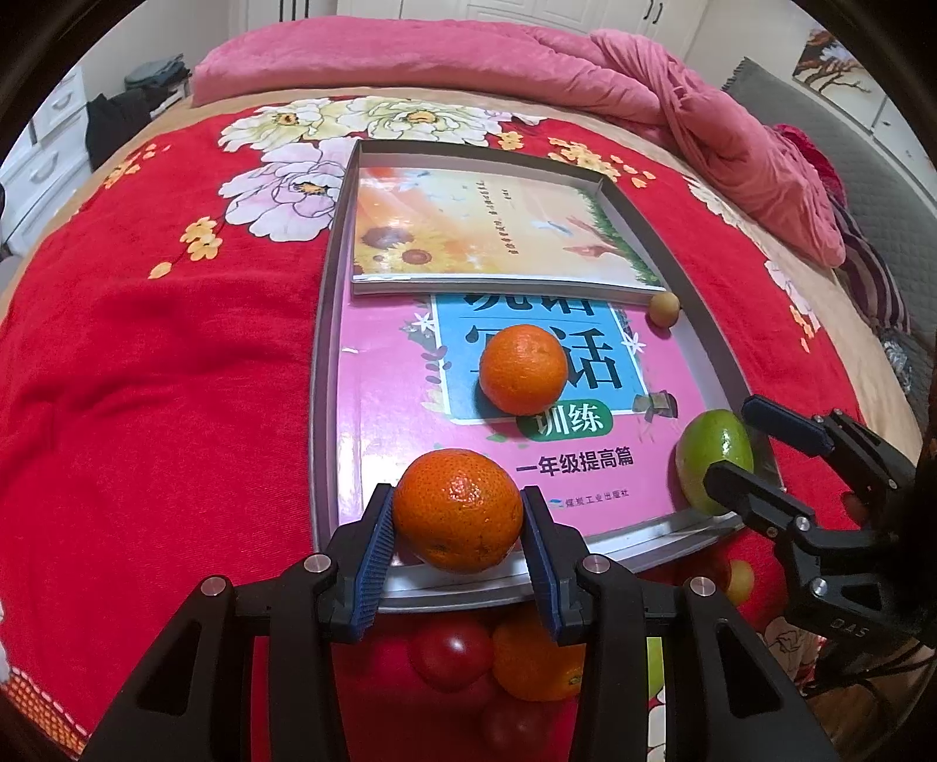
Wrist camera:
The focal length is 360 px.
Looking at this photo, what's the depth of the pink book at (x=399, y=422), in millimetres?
The estimated depth of the pink book at (x=399, y=422) from the camera is 150 millimetres.

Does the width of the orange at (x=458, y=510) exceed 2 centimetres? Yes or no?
Yes.

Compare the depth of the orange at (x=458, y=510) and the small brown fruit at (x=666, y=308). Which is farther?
Measured from the camera, the farther of the orange at (x=458, y=510) and the small brown fruit at (x=666, y=308) is the small brown fruit.

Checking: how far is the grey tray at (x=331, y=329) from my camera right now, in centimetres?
The range from the camera to the grey tray at (x=331, y=329) is 15.0 centimetres.

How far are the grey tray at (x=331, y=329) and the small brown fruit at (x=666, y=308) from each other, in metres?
The Euclidean distance from the grey tray at (x=331, y=329) to the small brown fruit at (x=666, y=308) measures 0.198 metres.

